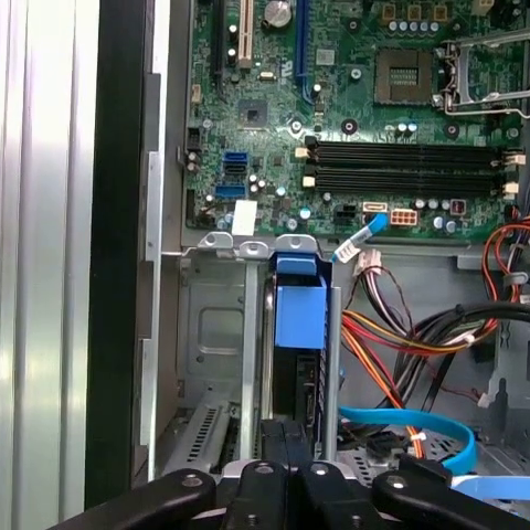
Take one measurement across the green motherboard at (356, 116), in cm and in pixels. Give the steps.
True size ≈ 24.2 cm
Endpoints: (189, 111), (520, 121)
Size in pixels = √((520 − 189)² + (121 − 111)²) = 331 px
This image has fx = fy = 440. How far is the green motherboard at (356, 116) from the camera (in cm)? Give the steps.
Depth = focal length × true size / size in pixels = 440 × 24.2 / 331 = 32.2 cm
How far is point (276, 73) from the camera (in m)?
0.32
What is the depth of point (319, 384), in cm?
19.3
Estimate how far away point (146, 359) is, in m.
0.18
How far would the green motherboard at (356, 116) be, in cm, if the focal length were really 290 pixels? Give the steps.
Depth = focal length × true size / size in pixels = 290 × 24.2 / 331 = 21.2 cm
